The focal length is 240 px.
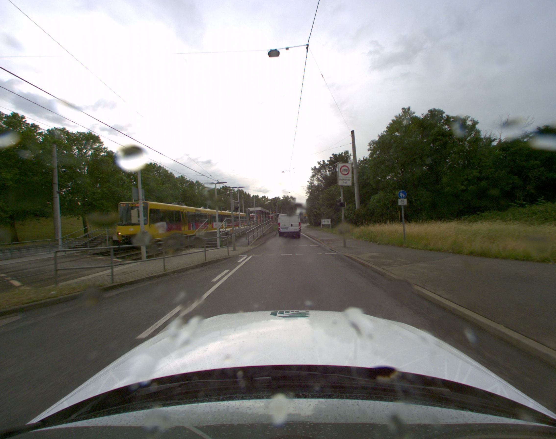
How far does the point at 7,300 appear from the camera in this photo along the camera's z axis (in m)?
4.74

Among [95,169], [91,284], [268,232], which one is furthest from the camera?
[95,169]

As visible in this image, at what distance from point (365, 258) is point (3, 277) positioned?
11.9 metres

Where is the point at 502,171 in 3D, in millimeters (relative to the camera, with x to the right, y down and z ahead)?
(18413, -3870, 18793)

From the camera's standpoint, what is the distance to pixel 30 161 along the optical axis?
28179 mm

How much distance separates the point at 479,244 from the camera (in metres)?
8.15

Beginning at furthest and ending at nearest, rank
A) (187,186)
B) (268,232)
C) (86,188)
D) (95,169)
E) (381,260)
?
(187,186), (95,169), (86,188), (268,232), (381,260)

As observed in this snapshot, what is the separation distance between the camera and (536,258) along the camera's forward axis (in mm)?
6683

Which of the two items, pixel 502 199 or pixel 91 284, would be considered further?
pixel 502 199

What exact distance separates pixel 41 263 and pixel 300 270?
12.4 metres

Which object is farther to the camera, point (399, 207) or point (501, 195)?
point (399, 207)

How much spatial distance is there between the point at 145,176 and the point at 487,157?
54.2m

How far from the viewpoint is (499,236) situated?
9.34m

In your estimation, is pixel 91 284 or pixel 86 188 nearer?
pixel 91 284

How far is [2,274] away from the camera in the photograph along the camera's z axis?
877cm

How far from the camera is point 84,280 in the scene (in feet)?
21.5

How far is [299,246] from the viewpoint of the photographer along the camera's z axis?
1388 cm

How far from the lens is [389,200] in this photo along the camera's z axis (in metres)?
22.9

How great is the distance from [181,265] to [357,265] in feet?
19.0

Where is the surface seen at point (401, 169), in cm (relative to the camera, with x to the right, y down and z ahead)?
(1370, -542, 2569)

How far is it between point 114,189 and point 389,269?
148 ft

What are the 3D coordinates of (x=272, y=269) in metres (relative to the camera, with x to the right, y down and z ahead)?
(-0.16, 1.51, 7.33)

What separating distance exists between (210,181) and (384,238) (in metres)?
10.9
